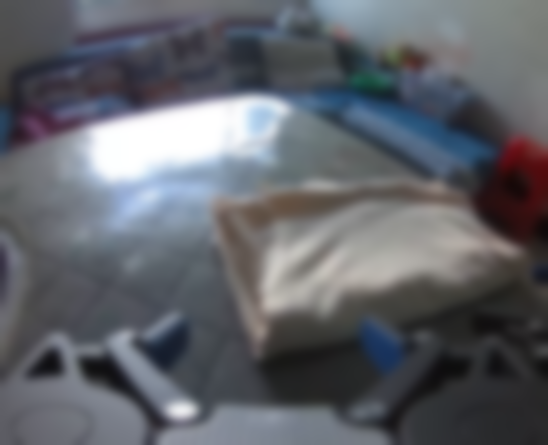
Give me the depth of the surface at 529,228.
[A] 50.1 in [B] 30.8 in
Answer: A
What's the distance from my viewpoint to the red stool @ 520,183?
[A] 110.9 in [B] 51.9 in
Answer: B
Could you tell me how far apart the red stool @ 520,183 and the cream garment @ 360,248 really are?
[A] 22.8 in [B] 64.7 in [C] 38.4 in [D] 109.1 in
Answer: B
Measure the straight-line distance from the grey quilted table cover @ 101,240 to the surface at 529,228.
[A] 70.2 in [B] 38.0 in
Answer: A
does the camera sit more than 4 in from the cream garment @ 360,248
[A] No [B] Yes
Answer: B
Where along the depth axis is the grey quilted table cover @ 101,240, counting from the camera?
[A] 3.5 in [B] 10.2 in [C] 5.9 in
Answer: B
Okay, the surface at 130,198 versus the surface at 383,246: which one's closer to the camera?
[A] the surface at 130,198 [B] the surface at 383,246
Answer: B
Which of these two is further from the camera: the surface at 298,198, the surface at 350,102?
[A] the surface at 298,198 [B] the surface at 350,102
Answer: B
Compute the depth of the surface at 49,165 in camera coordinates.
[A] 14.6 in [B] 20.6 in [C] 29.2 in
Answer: A
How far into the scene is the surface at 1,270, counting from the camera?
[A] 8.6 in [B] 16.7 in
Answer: A
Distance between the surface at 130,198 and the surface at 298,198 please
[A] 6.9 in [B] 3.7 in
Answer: A
